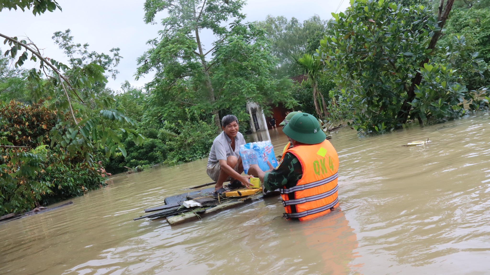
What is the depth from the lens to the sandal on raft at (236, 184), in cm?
608.2
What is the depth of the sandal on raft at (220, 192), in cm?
566.8
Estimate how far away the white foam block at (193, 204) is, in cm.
508.2
